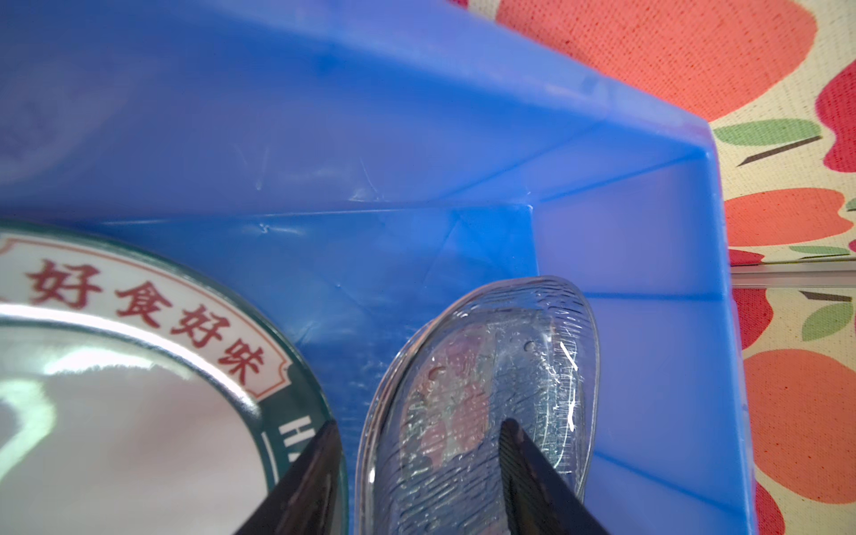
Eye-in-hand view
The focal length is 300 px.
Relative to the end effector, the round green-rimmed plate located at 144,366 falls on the left.
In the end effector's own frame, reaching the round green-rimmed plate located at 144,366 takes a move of 8.1 cm left, 2.3 cm up and 0.5 cm forward.
